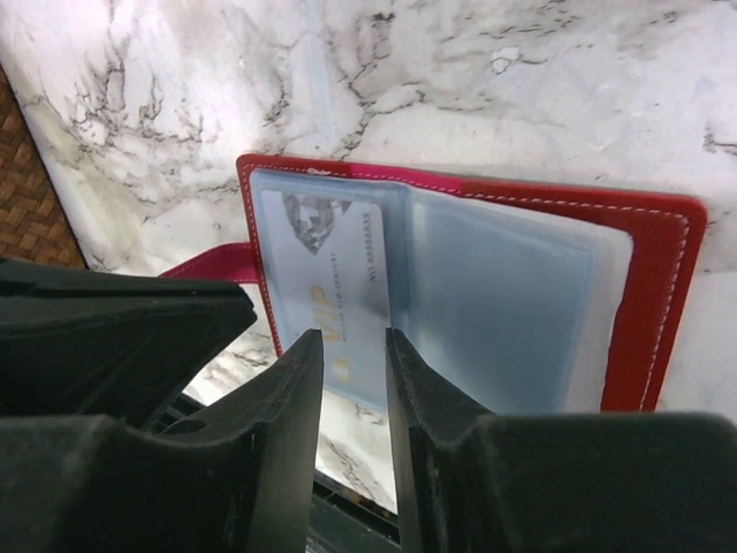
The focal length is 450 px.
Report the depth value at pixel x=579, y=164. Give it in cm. 11.4 cm
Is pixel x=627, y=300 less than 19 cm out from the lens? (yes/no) Yes
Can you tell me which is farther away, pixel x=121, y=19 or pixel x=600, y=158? Pixel x=121, y=19
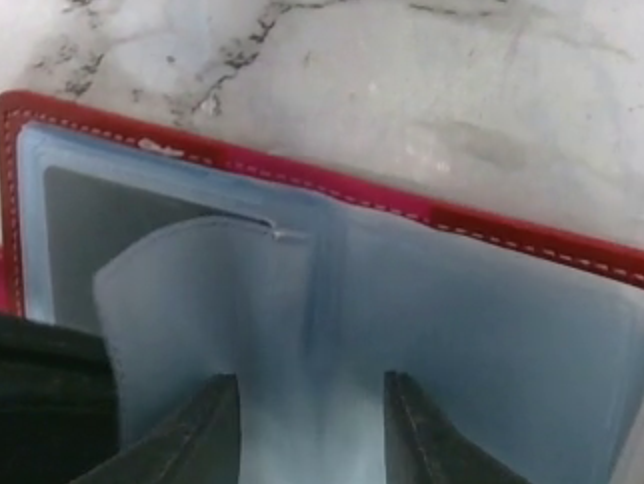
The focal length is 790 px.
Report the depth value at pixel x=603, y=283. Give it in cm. 12.7 cm
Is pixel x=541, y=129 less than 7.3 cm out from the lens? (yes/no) No
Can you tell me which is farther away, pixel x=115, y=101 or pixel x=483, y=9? Pixel x=115, y=101
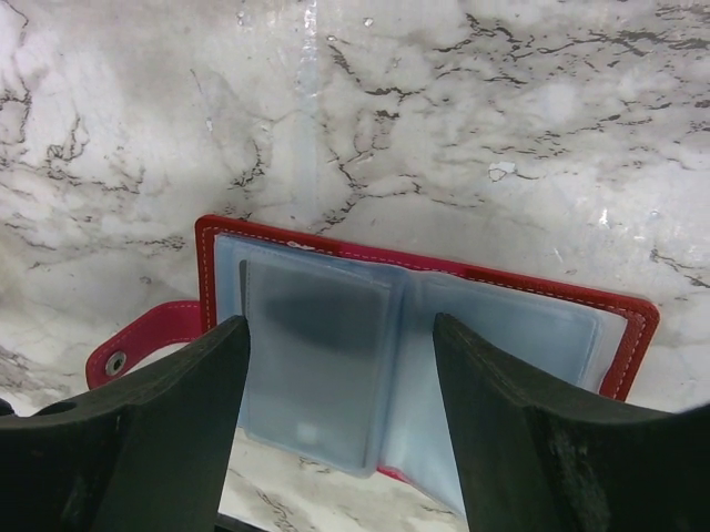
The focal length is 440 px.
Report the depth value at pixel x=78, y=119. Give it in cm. 16.7 cm
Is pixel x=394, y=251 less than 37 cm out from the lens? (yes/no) Yes
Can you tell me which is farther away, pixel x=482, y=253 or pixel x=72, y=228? Pixel x=72, y=228
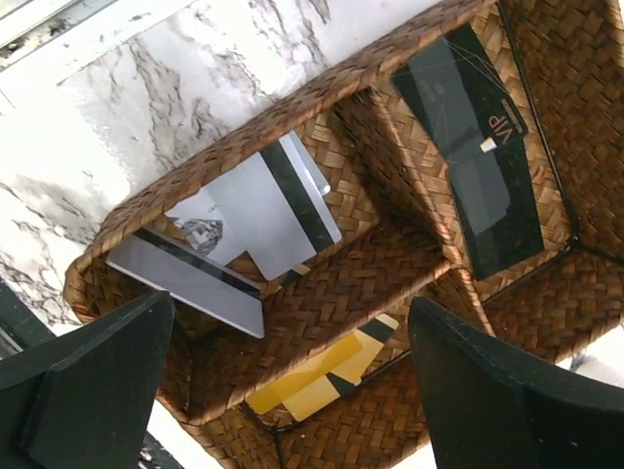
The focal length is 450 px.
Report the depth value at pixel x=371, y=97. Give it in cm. 18.3 cm
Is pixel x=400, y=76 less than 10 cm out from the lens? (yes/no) No
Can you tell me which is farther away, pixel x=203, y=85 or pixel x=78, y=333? Pixel x=203, y=85
